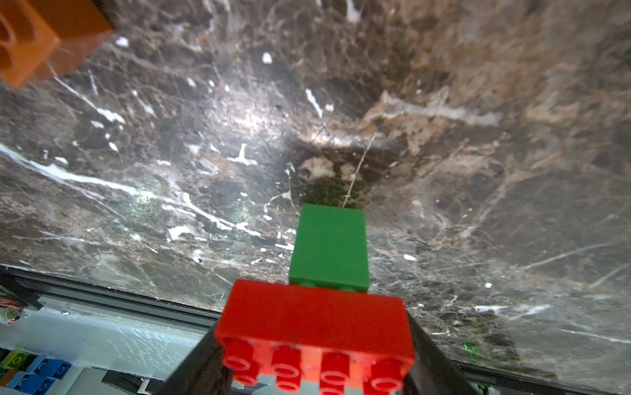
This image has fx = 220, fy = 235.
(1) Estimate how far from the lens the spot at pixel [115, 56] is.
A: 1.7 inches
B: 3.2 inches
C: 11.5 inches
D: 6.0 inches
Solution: B: 3.2 inches
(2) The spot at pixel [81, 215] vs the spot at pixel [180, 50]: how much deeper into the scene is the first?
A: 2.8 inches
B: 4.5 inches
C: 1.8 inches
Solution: A: 2.8 inches
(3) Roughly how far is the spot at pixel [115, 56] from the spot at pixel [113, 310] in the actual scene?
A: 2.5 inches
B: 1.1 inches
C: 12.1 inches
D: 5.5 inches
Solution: C: 12.1 inches
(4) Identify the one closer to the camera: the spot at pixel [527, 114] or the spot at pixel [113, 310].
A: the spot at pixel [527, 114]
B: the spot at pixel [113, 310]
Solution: A: the spot at pixel [527, 114]
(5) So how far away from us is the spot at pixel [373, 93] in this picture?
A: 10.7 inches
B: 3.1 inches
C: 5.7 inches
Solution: B: 3.1 inches
